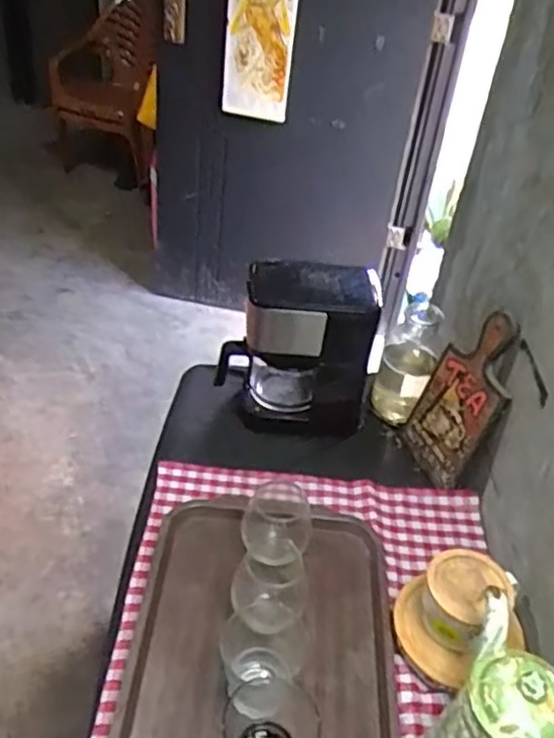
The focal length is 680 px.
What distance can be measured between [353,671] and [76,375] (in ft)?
4.952

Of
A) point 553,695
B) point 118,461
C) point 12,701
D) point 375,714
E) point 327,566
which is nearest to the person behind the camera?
point 553,695

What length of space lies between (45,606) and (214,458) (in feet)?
2.438

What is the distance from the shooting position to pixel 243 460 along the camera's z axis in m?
1.057

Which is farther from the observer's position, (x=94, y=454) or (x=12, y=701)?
(x=94, y=454)

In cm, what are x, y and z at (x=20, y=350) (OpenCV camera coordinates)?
(-78.8, -5.6, 212.1)

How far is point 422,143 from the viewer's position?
2.137 metres

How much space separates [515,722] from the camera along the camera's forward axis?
1.922 ft

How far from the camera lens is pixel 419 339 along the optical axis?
3.791 feet

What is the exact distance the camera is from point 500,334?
0.942 metres

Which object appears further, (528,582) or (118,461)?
(118,461)

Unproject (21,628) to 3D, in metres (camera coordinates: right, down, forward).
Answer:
(-0.544, 0.553, 1.486)

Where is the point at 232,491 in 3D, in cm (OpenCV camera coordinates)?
(-6.4, 17.8, 100.3)

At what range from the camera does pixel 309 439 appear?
3.616 feet

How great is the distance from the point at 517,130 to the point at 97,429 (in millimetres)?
1408

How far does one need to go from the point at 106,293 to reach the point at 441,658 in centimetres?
187.7

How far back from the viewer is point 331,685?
2.639 feet

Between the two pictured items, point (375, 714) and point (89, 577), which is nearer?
point (375, 714)

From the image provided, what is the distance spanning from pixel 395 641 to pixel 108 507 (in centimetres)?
112.3

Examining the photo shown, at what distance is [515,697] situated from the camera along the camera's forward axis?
0.596 m

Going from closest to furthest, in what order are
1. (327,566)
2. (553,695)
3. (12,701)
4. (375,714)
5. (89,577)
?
(553,695), (375,714), (327,566), (12,701), (89,577)

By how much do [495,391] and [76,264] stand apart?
6.032 feet

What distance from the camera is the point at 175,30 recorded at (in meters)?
1.867
